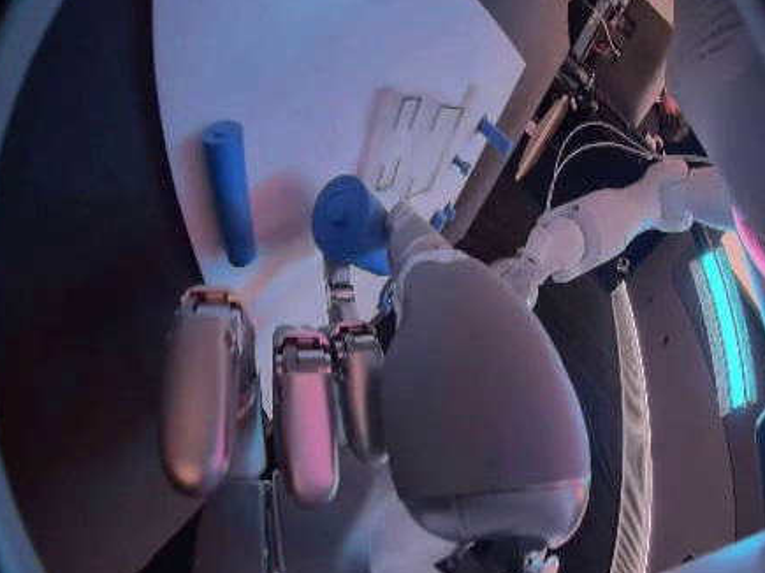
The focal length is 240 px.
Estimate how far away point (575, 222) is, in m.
0.323
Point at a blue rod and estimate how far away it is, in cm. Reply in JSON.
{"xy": [227, 188], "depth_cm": 6.6}
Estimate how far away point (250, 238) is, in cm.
8.7
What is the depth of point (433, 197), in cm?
28.2
